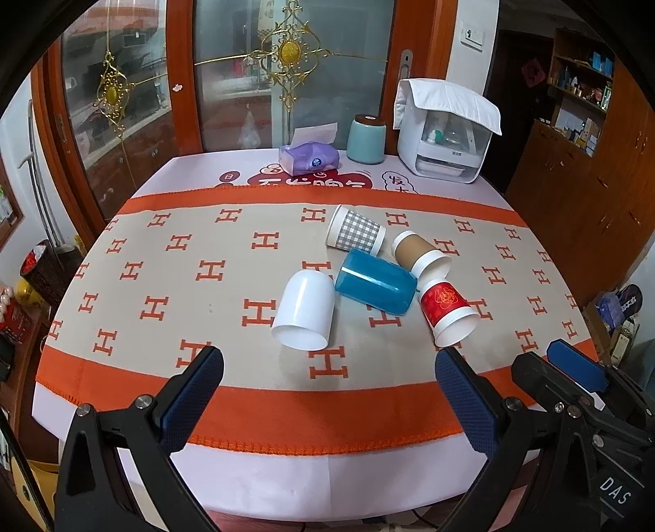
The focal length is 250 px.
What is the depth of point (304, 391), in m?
0.271
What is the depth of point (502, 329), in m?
0.339
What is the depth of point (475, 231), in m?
0.508
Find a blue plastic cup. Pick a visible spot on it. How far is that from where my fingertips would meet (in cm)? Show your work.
Where the fingertips would meet: at (325, 343), depth ≈ 13.1 cm
Blue plastic cup: at (378, 283), depth ≈ 32.1 cm
Ahead = object depth − fingertip depth = 32.1 − 13.1 = 19.0 cm
Right of the fingertips ≈ 6.8 cm
Down from the fingertips ≈ -2.7 cm
Straight-line distance = √(ahead² + right² + down²) = √(19.0² + 6.8² + (-2.7)²) = 20.4 cm
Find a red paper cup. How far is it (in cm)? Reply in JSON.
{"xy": [453, 320], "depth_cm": 27.4}
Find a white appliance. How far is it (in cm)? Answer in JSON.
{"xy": [446, 124], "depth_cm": 54.9}
